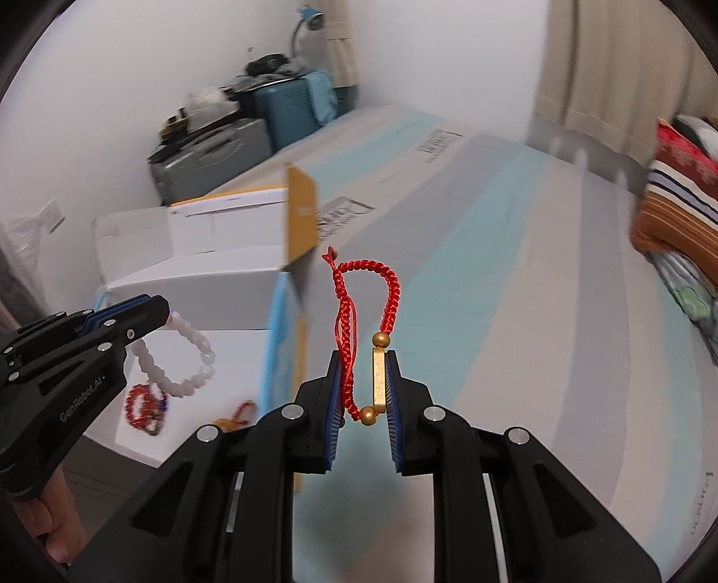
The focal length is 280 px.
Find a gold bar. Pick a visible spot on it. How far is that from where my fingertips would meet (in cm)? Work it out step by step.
Where the fingertips would meet: at (368, 369), depth: about 12.9 cm
Gold bar: at (380, 373), depth: about 11.5 cm
Ahead = object depth - fingertip depth = 11.5 - 12.9 = -1.4 cm
Right of the fingertips: about 0.5 cm
Down from the fingertips: about -0.2 cm
Distance = sqrt(ahead^2 + right^2 + down^2) = sqrt((-1.4)^2 + 0.5^2 + (-0.2)^2) = 1.5 cm
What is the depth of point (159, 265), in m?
0.431
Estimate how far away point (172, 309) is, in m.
0.344
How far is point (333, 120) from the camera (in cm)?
104.5
